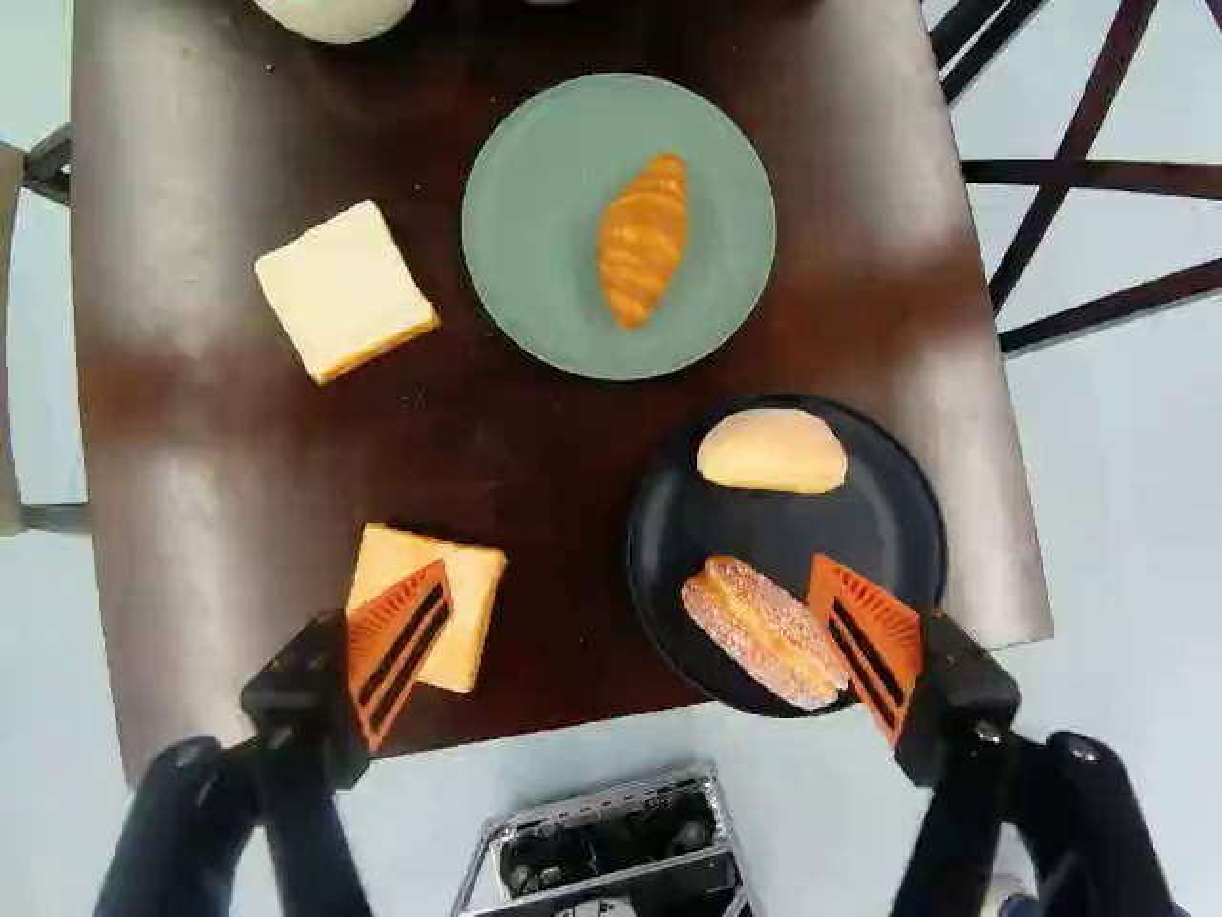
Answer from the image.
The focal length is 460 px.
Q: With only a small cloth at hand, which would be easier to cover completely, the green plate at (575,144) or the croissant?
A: the croissant
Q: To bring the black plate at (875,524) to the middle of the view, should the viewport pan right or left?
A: right
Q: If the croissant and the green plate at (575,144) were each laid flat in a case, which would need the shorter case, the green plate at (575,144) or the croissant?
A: the croissant
